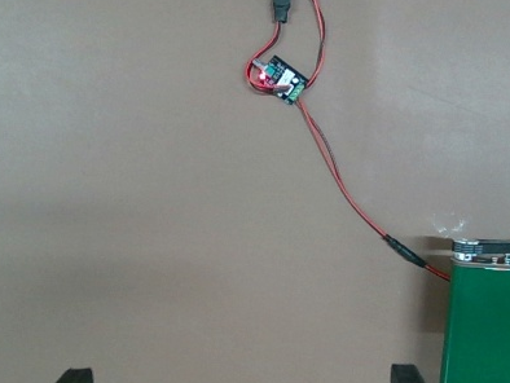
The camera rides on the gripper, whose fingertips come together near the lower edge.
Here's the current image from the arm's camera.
Q: In the eye-in-hand camera, how far vertically is the small circuit board near (282,75) from the gripper's approach line? I need it in centimeters.
A: up: 15.3 cm
Q: Before grasping the small circuit board near (282,75), should you move the gripper right?
A: yep
Q: How far should the end effector advance along its axis to be level with the small circuit board near (282,75)? I need it in centimeters.
A: about 41.8 cm
